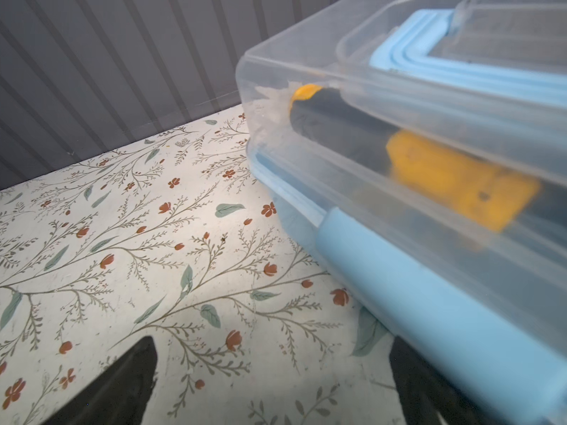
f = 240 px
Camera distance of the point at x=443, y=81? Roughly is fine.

approx. 7 centimetres

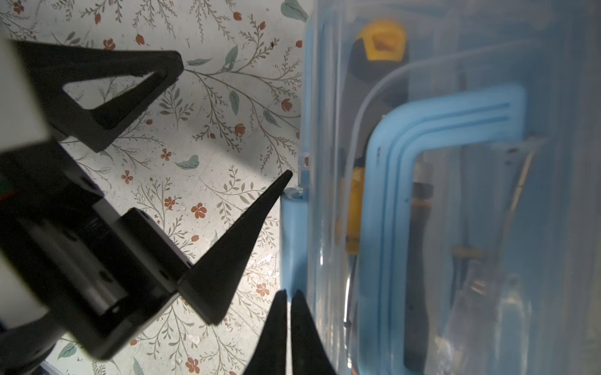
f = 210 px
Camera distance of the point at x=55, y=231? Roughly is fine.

approx. 8 centimetres

